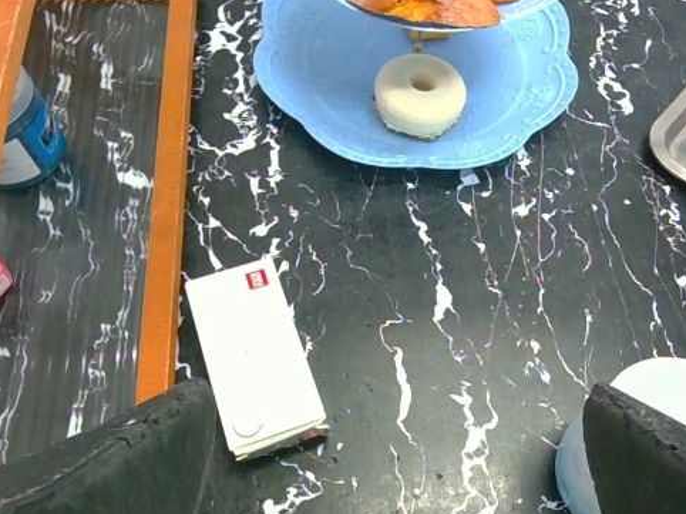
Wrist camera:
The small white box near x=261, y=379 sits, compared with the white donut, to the left in the photo.
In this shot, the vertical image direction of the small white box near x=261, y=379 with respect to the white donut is down.
